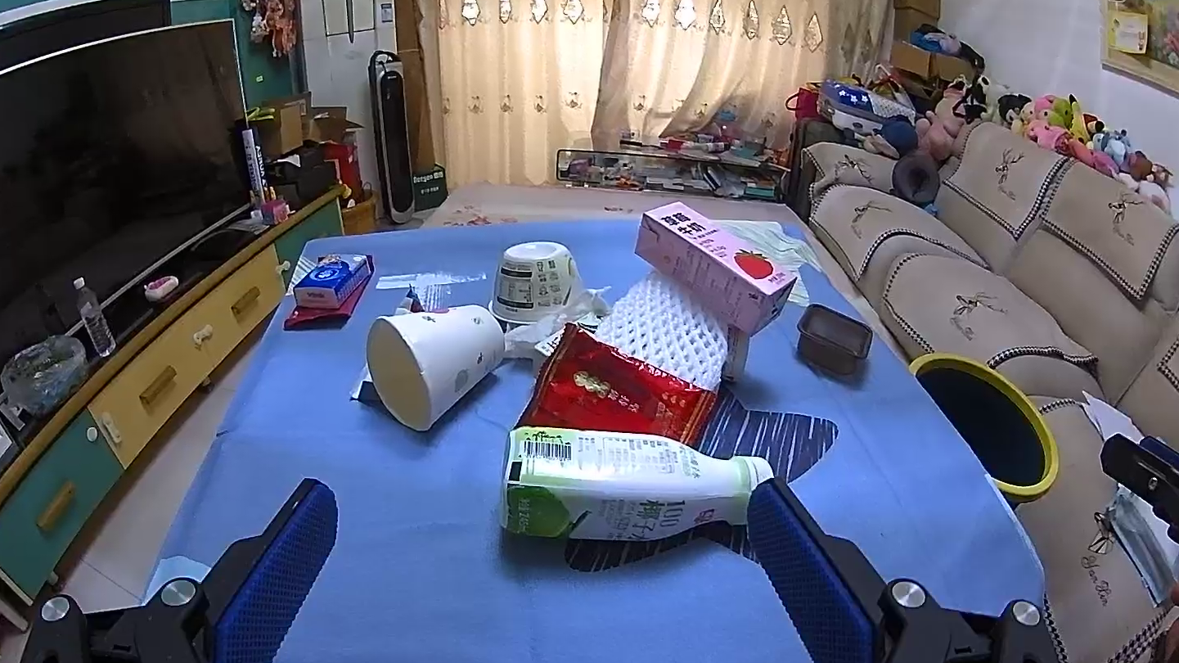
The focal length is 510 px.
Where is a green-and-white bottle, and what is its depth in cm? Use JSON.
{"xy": [622, 485], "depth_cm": 24.7}
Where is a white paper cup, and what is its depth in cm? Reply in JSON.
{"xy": [434, 367], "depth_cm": 32.7}
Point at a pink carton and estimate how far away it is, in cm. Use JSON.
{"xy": [716, 264], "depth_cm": 34.5}
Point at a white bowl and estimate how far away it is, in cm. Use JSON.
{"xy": [536, 285], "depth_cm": 43.5}
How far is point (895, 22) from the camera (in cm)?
191.4
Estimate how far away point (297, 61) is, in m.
2.112
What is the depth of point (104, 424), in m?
1.016
